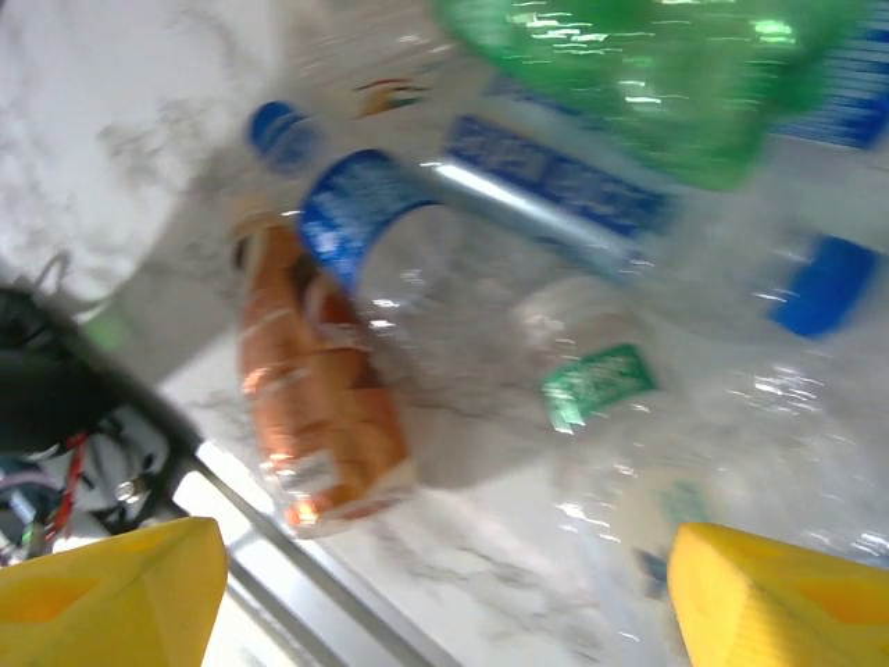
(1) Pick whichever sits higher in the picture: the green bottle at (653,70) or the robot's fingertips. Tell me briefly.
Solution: The green bottle at (653,70) is higher in the picture.
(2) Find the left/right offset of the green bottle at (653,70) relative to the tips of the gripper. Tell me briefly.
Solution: Something like 4.7 cm to the right.
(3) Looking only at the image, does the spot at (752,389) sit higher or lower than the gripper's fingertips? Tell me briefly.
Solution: The spot at (752,389) is higher in the image.
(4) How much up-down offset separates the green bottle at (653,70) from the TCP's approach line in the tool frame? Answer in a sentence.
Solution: Offset is 7.6 cm up.
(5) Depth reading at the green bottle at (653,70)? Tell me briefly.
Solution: Estimated at 12.7 cm.
